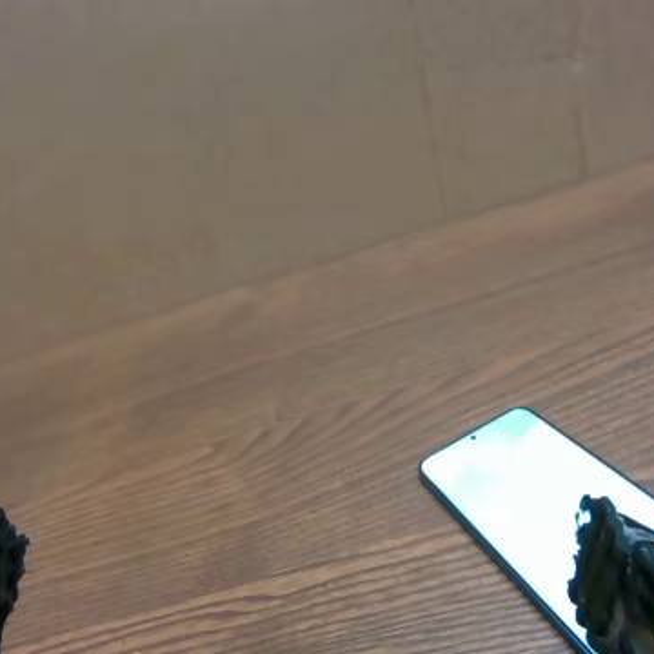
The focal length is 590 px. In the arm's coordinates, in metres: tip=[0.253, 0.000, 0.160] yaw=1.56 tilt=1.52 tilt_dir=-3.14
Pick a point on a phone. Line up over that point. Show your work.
Phone: pixel (531, 491)
Where the gripper would land: below the picture
Gap right in the picture ≈ 0.072 m
Gap up in the picture ≈ 0.146 m
Picture right, in the arm's axes = (cos(yaw), sin(yaw)) = (cos(1.56), sin(1.56)) = (0.011, 1.000)
Picture up, in the arm's axes = (-sin(yaw), cos(yaw)) = (-1.000, 0.011)
Move = gap right * picture right + gap up * picture up = 0.072 * (0.011, 1.000) + 0.146 * (-1.000, 0.011) = (-0.145, 0.074) m
Goal = tip + move = (0.253, 0.000) + (-0.145, 0.074) = (0.108, 0.074) m
Distance to move = sqrt((-0.145)^2 + 0.074^2) = 0.163 m
Lined up before moving (within 0.02 m)? 0.163 >= 0.02, so no
